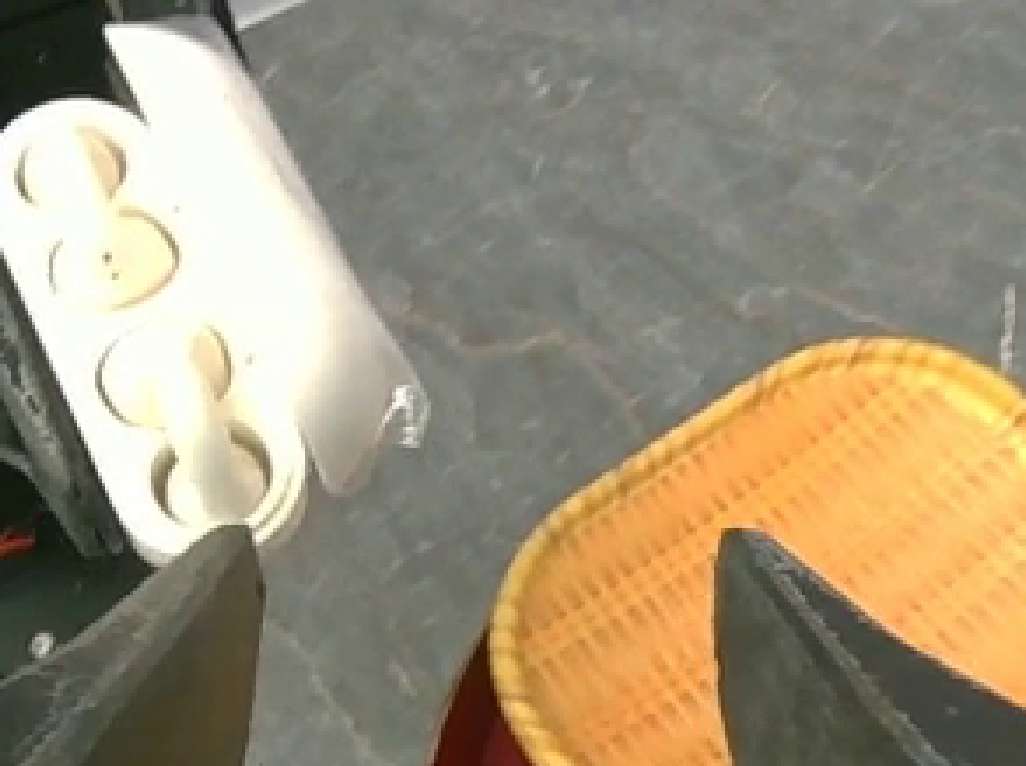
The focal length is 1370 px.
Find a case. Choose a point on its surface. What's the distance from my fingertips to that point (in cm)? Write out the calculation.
Where the fingertips would meet: pixel (487, 565), depth ~ 14.9 cm
Case: pixel (180, 281), depth ~ 17.0 cm
Ahead = object depth - fingertip depth = 17.0 - 14.9 = 2.1 cm
Right of the fingertips ~ -3.8 cm
Down from the fingertips ~ -3.2 cm
Straight-line distance = sqrt(ahead**2 + right**2 + down**2) = sqrt(2.1**2 + (-3.8)**2 + (-3.2)**2) = 5.4 cm
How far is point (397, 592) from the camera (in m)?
0.491
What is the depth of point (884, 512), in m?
0.451
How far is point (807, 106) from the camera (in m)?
0.601
